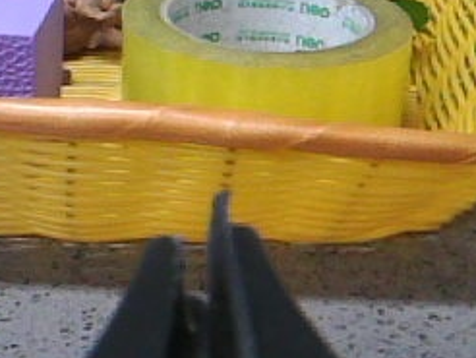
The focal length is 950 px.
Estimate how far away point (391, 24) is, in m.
0.355
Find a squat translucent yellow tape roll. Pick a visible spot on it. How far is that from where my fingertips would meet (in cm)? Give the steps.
Where the fingertips would meet: pixel (209, 306), depth ~ 11.7 cm
Squat translucent yellow tape roll: pixel (233, 59), depth ~ 32.0 cm
Ahead = object depth - fingertip depth = 32.0 - 11.7 = 20.3 cm
Right of the fingertips ~ 1.3 cm
Down from the fingertips ~ -2.7 cm
Distance = sqrt(ahead**2 + right**2 + down**2) = sqrt(20.3**2 + 1.3**2 + (-2.7)**2) = 20.5 cm
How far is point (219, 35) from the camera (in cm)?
40.5
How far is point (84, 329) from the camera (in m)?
0.276
